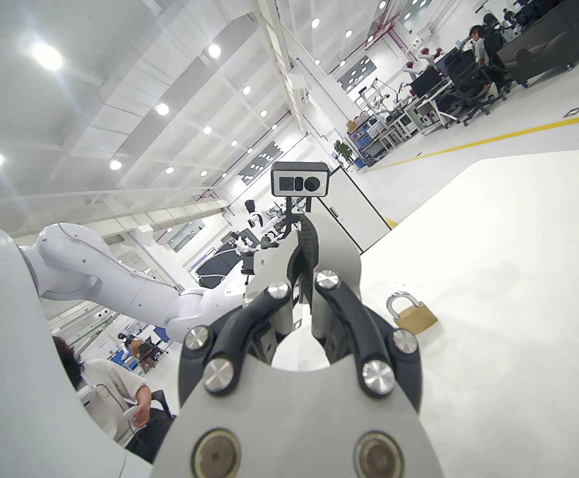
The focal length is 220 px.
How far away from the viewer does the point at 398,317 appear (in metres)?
0.28

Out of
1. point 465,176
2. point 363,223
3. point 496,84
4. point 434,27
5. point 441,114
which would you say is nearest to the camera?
point 465,176

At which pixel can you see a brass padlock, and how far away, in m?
[410,314], 0.275 m

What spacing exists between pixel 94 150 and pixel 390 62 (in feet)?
23.64

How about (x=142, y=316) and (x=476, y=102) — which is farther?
(x=476, y=102)

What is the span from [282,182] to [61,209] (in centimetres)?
507.8

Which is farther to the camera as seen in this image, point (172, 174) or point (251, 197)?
point (251, 197)

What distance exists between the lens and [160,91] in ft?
9.90

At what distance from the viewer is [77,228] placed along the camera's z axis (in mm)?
395

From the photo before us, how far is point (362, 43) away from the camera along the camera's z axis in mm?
5903

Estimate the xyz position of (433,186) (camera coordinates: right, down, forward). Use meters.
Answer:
(1.638, -0.499, 2.518)

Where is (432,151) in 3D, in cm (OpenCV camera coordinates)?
(236.9, -131.6, 365.1)

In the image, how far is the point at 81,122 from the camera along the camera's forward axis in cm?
264.8

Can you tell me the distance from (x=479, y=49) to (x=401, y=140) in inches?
111.37

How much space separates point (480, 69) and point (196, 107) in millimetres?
4730

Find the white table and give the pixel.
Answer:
(498,254)

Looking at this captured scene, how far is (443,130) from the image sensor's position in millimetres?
4299

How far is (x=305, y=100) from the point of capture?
602.0 centimetres

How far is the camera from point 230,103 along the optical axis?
4.53 meters
